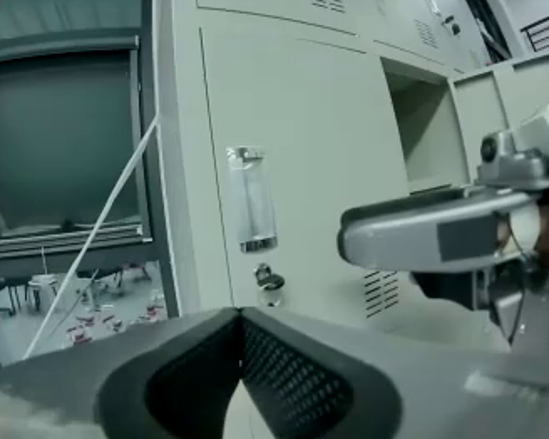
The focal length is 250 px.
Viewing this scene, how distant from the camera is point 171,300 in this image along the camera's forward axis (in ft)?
2.799

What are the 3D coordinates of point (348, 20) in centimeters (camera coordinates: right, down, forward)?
(13.0, -30.4, 32.3)

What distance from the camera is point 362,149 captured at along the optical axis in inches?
12.65

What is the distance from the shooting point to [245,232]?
0.807 feet

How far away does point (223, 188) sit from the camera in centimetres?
23.6

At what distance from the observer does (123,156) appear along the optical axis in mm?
852

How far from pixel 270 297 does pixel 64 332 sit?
1640 mm

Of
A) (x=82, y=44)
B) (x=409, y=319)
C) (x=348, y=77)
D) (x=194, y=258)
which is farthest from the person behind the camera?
(x=82, y=44)

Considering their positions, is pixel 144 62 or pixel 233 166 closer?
pixel 233 166

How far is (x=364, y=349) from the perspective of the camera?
0.077m

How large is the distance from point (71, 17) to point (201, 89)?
1247 mm

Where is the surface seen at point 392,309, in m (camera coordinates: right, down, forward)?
(0.169, 0.129, 0.352)

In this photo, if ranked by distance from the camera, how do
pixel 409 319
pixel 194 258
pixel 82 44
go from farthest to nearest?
pixel 82 44 → pixel 409 319 → pixel 194 258

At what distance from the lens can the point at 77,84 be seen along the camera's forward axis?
0.723 metres

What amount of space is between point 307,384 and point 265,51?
30.7 centimetres

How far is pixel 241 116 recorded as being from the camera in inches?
9.59

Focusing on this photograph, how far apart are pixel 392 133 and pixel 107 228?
915 mm

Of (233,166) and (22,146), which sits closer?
(233,166)

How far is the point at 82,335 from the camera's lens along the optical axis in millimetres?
1198

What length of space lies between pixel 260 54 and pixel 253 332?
0.921 feet

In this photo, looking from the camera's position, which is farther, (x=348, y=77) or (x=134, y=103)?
(x=134, y=103)

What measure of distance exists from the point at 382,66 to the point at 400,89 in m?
0.243

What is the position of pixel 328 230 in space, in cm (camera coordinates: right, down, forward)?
(6.2, 1.3, 29.4)
